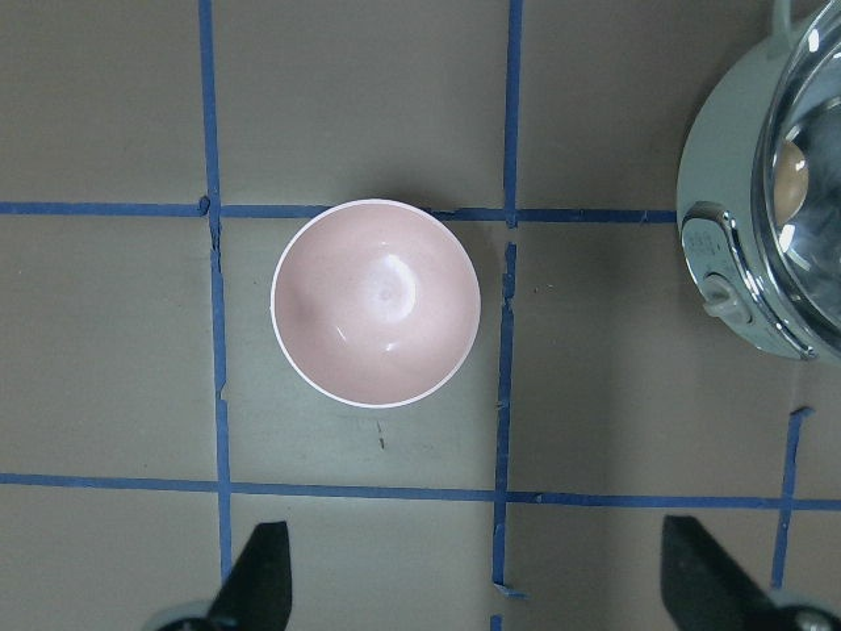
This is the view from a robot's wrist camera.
(1) From the tips of the fingers, how far is it to the lid at (798, 151), in m?
Solution: 0.382m
